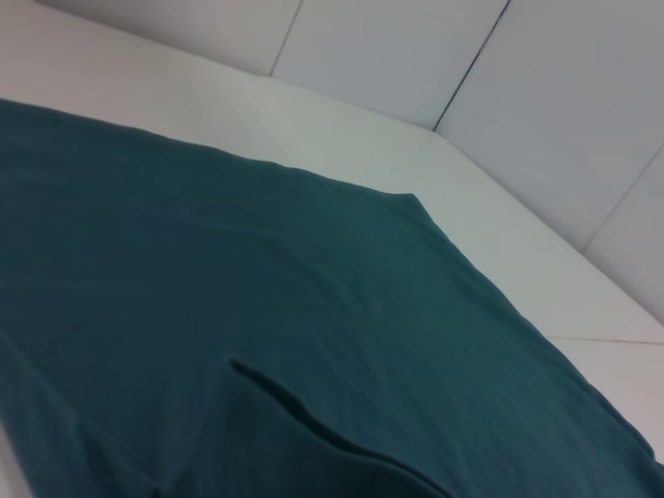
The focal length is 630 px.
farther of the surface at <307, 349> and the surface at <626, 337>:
The surface at <626, 337>.
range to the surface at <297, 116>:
88 centimeters.
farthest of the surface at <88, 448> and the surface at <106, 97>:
The surface at <106, 97>.
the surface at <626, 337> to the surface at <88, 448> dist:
66 centimeters.
